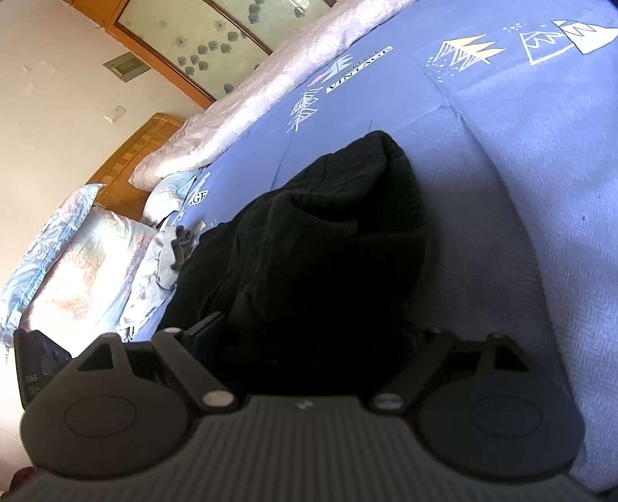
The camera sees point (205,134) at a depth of 1243 mm.
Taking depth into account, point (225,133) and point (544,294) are 1102 mm apart.
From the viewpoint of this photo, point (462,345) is 77 mm away.
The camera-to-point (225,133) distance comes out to 1010 mm.
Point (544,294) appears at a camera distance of 100 mm.
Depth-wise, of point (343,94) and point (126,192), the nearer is point (343,94).
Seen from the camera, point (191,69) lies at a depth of 2085 mm.
